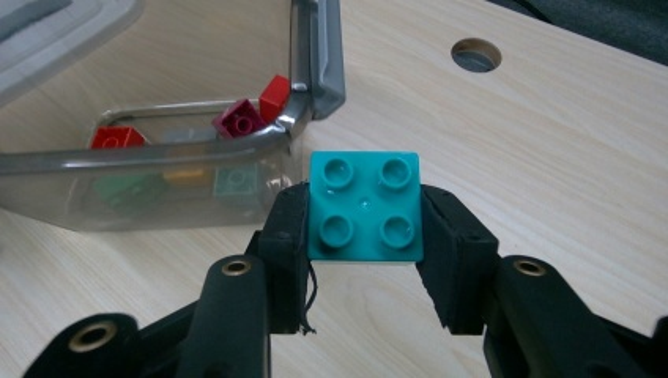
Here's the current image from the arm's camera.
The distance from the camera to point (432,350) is 8.9 inches.
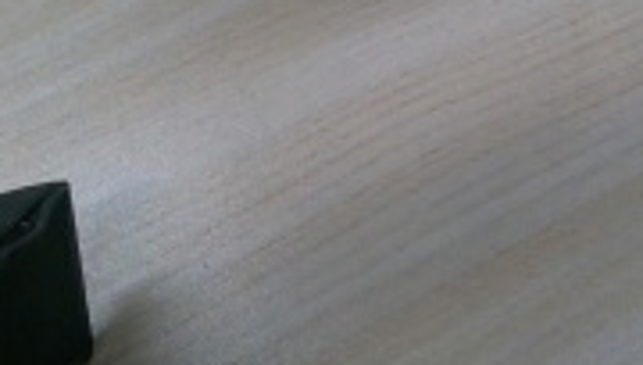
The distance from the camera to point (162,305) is 4.3 inches.
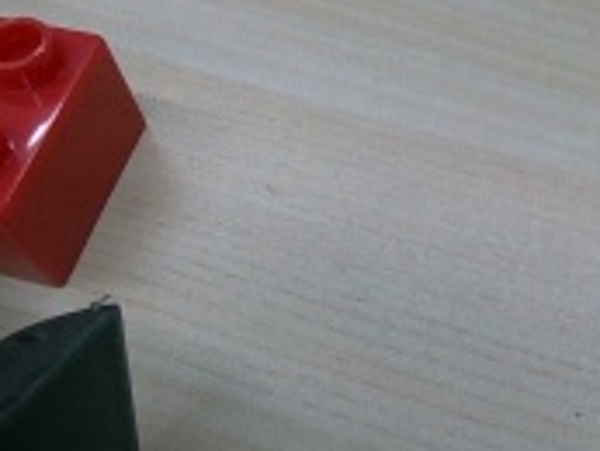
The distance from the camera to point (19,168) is 4.1 inches.
